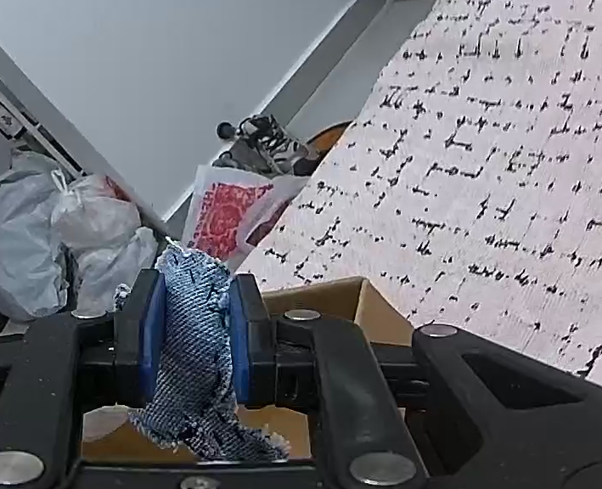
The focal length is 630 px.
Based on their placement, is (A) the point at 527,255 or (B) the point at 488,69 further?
(B) the point at 488,69

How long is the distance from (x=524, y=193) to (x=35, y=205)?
132.3 centimetres

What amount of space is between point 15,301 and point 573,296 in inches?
56.05

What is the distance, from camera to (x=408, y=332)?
271mm

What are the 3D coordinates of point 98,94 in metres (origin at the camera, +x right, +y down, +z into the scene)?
(-0.428, -0.315, 1.275)

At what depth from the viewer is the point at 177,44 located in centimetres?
135.6

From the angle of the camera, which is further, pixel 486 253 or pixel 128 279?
pixel 128 279

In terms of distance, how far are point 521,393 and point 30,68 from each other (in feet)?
4.229

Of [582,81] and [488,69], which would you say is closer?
[582,81]

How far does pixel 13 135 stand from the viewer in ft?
4.840

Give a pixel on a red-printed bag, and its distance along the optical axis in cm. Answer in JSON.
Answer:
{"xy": [234, 210], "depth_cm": 121.6}

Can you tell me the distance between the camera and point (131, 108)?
132.6 cm

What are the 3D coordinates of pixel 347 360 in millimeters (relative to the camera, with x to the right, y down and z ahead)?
(7, 16, 89)

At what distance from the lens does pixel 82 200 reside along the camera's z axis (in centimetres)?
133.8

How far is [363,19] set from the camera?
165.4 centimetres

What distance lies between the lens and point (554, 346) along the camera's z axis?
11.46 inches

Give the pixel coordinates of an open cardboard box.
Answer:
(338, 305)

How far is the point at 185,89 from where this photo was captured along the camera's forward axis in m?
1.394

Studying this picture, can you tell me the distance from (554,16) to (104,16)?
41.62 inches
